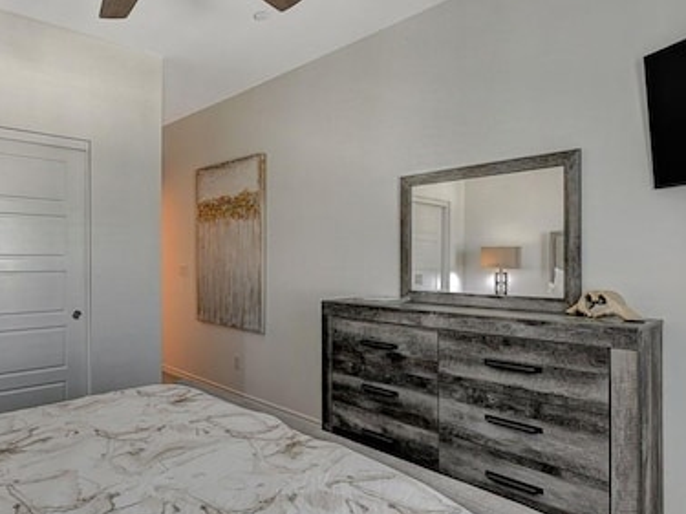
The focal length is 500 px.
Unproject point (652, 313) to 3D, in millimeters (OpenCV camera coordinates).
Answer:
(1244, 243, 2356)

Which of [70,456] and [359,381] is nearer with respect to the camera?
[70,456]

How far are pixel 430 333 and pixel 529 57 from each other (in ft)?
4.76

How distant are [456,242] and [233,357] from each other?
7.37 ft

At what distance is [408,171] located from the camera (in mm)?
3156

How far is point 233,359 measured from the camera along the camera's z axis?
4222mm

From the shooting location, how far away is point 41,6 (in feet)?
8.72

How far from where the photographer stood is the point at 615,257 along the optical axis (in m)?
2.45

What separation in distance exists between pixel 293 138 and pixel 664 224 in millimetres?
2353

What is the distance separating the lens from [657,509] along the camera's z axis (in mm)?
2237

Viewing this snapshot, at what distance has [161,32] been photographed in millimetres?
3082

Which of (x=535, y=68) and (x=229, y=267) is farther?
(x=229, y=267)

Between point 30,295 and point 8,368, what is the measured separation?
0.46 meters

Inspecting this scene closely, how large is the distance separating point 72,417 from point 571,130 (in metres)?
2.52

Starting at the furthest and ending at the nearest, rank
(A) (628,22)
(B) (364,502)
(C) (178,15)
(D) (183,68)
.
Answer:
(D) (183,68)
(C) (178,15)
(A) (628,22)
(B) (364,502)

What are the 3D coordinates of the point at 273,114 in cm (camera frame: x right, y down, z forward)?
(-58, -113, 392)

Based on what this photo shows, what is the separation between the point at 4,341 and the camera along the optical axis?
8.72 feet

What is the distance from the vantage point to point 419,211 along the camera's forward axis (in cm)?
310

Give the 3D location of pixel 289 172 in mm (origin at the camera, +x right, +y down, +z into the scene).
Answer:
(-437, -641, 3811)

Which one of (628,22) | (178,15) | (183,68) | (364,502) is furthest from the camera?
(183,68)

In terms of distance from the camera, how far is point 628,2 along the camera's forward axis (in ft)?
8.00

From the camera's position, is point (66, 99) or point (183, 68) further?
point (183, 68)

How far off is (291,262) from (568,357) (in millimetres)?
2119
